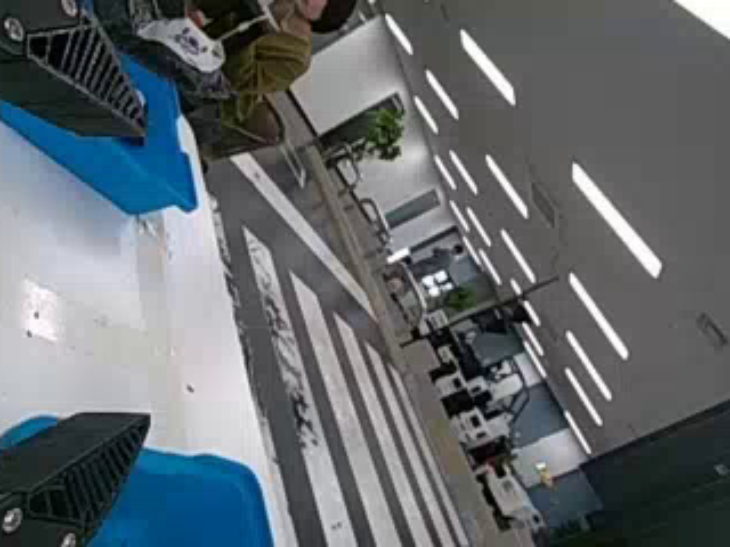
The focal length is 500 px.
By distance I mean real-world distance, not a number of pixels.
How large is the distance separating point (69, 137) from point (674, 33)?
3.191 meters

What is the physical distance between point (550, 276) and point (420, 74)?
3416 millimetres

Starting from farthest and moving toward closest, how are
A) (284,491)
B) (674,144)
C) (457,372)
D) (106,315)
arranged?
(457,372) → (674,144) → (284,491) → (106,315)

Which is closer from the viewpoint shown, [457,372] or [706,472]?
[706,472]

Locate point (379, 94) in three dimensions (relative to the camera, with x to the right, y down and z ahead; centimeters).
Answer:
(20.4, -261.8, 724.7)

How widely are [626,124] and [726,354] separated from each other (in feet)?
6.158

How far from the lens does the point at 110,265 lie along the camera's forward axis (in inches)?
19.52

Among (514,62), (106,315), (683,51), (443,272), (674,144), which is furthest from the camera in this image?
(443,272)

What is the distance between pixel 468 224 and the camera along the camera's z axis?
25.584 ft

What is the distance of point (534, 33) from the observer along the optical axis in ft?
13.454

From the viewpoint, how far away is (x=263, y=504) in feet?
1.335

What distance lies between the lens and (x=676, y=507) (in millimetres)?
1311

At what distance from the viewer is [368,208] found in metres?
7.796

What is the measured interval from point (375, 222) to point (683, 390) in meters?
4.530

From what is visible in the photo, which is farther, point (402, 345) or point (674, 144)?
point (402, 345)

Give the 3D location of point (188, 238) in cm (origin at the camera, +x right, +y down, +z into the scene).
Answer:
(-25.6, -5.1, 69.9)

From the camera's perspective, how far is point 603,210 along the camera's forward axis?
14.666ft

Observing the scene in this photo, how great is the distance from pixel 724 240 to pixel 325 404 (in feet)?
8.909

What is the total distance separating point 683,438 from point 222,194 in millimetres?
2893

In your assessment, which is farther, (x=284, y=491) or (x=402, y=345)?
(x=402, y=345)

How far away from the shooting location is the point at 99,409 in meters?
0.389

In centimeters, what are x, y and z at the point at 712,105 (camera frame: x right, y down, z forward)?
(183.5, -89.0, 274.0)

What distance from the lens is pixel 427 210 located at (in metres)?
7.817
